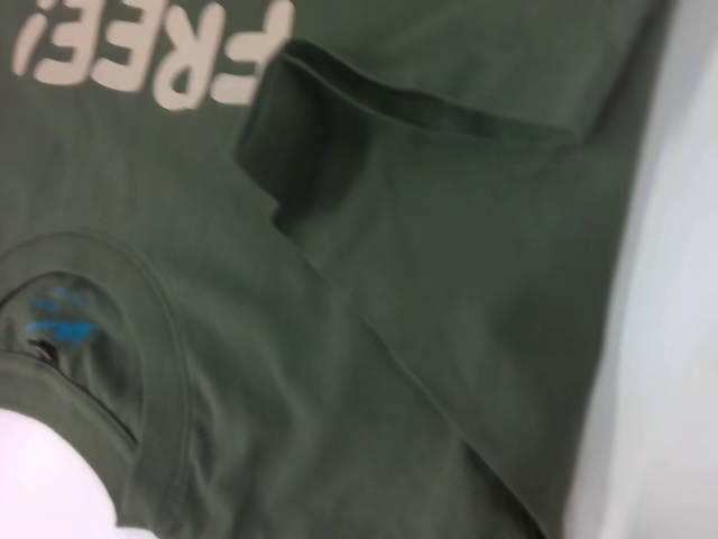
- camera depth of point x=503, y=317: 23.2 cm
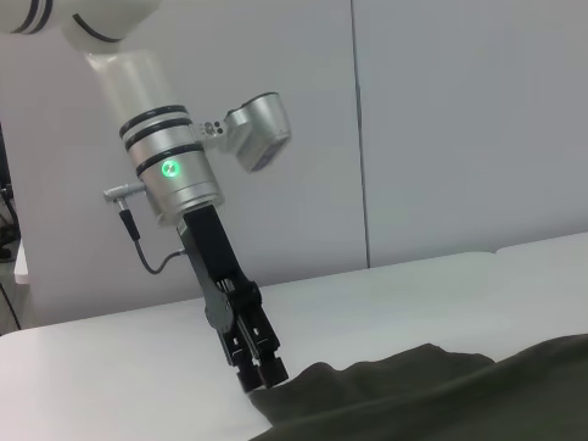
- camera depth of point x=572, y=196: 100.7 cm
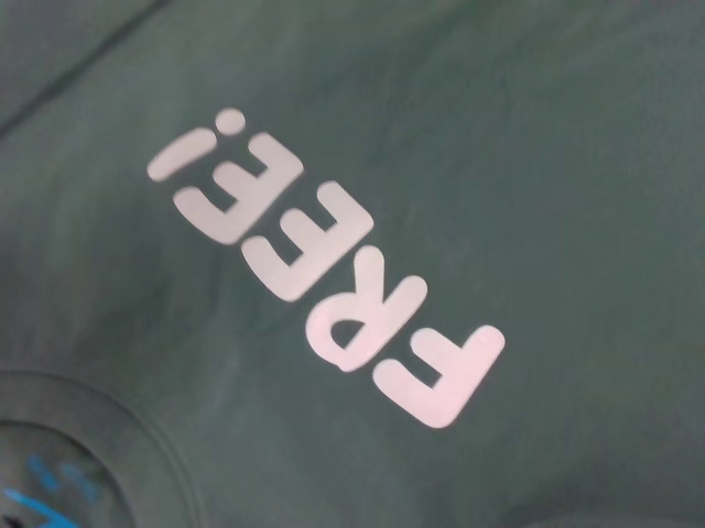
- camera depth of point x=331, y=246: 28.2 cm
